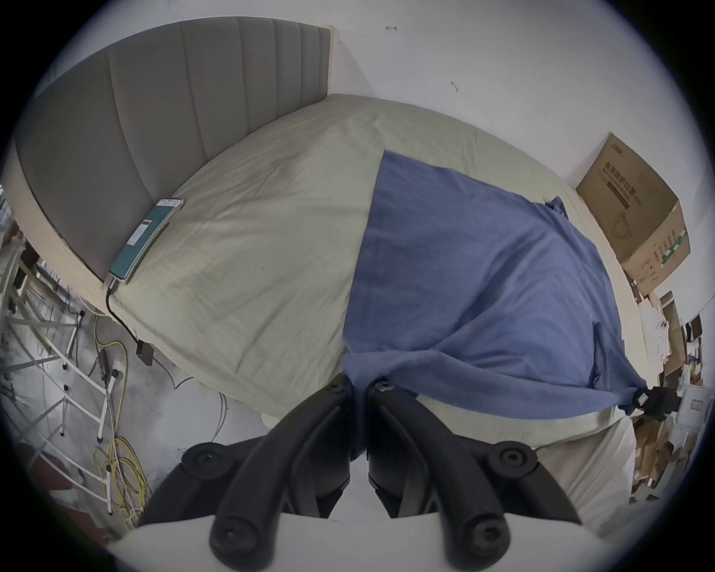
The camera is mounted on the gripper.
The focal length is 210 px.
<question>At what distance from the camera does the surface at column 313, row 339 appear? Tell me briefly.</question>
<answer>0.178 meters from the camera.</answer>
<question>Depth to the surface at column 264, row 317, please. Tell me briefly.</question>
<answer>Approximately 0.182 meters.</answer>
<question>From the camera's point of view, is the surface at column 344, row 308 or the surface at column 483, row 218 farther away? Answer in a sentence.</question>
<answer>The surface at column 483, row 218 is deeper.</answer>
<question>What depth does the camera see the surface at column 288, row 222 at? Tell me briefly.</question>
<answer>0.245 meters.</answer>
